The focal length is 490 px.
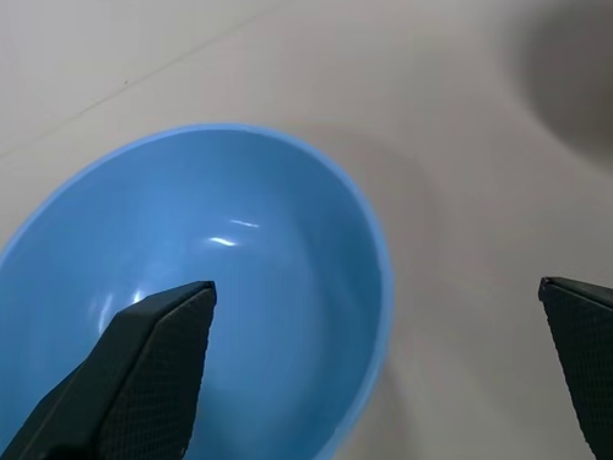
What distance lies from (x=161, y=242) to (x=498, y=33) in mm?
200

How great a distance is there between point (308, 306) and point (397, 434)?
0.06 m

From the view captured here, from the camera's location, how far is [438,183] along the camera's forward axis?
0.21m

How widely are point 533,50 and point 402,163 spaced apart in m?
0.09

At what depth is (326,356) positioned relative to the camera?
0.18 meters

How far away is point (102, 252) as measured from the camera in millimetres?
203

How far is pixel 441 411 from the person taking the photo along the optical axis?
0.16 metres

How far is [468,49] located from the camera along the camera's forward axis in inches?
9.88

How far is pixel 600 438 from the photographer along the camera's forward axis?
77 millimetres

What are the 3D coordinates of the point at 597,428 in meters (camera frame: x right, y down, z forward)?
(0.050, 0.034, 0.077)

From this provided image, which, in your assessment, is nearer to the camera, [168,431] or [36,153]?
[168,431]

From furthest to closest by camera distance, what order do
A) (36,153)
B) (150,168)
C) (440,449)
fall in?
(36,153)
(150,168)
(440,449)

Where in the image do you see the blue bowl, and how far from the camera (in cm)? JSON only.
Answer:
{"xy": [274, 337], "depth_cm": 19.1}

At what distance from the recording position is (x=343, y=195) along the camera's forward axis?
0.17 meters

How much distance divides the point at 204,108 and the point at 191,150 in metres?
0.09

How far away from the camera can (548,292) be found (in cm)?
9.5

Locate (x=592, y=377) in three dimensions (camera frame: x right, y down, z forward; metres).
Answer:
(0.049, 0.025, 0.079)

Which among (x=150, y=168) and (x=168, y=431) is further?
(x=150, y=168)
